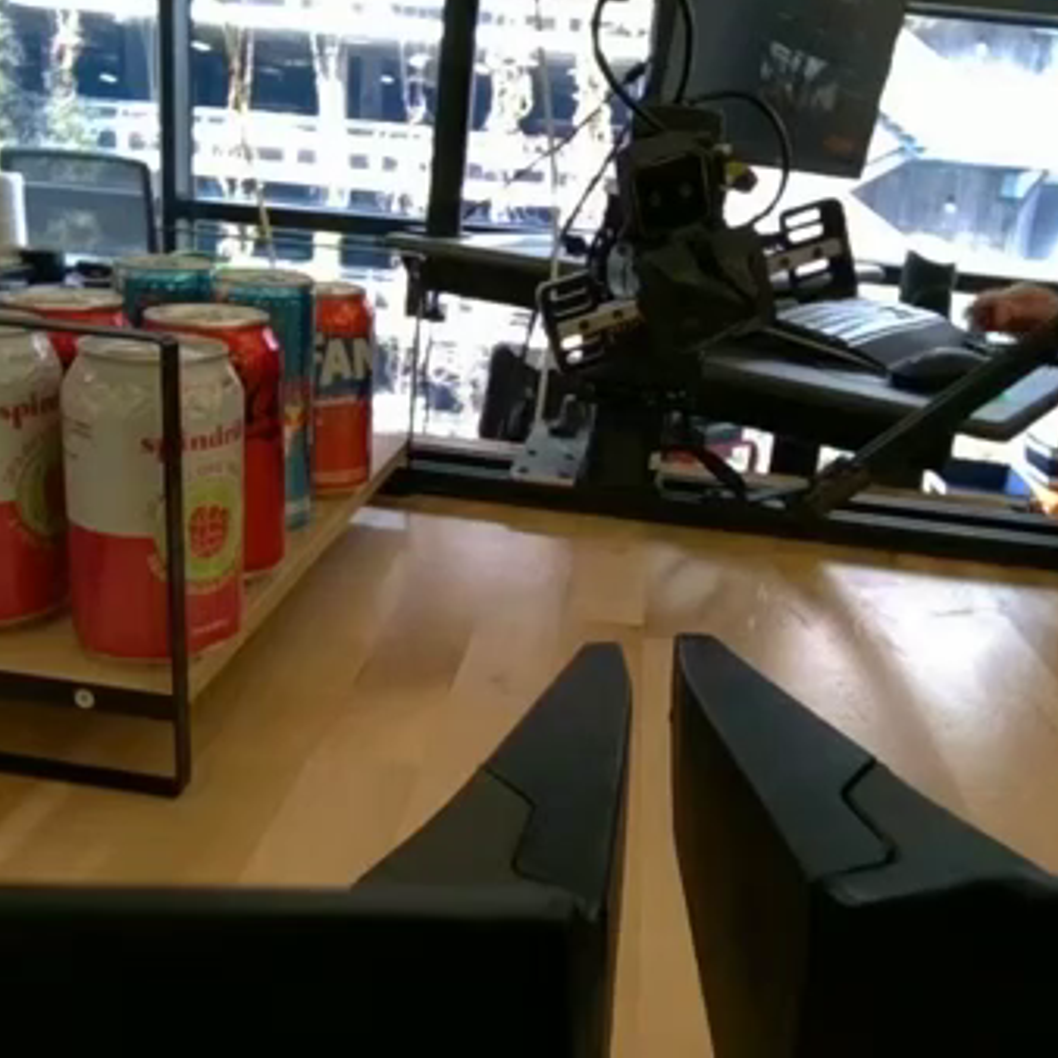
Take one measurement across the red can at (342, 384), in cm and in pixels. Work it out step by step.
Physical size ≈ 12.3 cm
Endpoints: (342, 283), (342, 493)
Size in the image = 493 - 283 = 210 px
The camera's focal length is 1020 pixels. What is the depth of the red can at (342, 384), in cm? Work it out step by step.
Depth = focal length * physical size / size in the image = 1020 * 12.3 / 210 = 59.7 cm
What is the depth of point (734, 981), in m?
0.079
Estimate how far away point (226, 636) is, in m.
0.414
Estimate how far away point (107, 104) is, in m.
3.173
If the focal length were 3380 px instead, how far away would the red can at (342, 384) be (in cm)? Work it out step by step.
Depth = focal length * physical size / size in the image = 3380 * 12.3 / 210 = 198.0 cm
